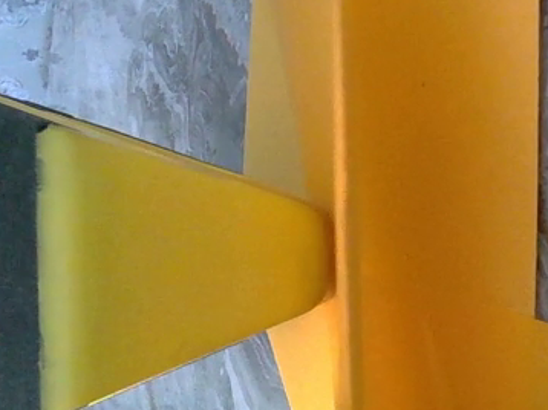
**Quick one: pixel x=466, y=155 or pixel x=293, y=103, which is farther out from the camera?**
pixel x=293, y=103

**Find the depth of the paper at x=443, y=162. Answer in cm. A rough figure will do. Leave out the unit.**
9

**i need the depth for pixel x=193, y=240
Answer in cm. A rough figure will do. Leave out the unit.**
8

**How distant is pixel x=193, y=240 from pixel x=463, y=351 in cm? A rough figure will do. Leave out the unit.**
5

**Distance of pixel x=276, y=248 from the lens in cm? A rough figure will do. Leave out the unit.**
9

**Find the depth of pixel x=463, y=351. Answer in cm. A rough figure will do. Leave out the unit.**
9

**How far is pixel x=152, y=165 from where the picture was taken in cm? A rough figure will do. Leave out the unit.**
8

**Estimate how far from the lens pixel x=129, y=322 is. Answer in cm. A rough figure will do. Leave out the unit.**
7

